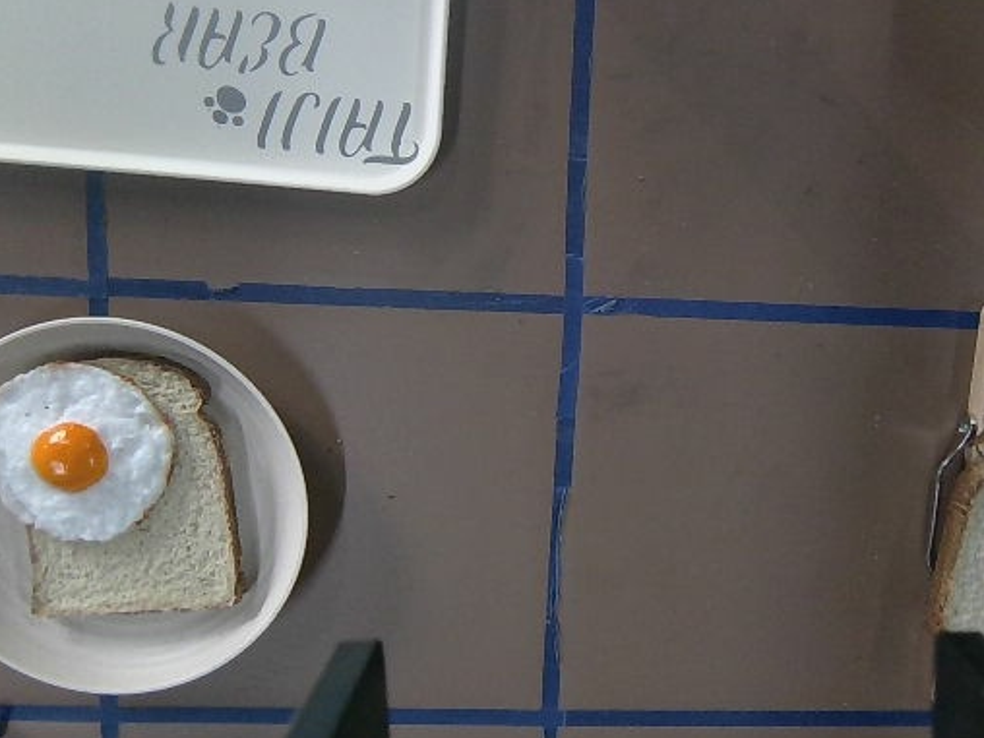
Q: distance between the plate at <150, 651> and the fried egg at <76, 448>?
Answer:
roughly 4.8 in
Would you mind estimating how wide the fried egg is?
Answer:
roughly 3.6 in
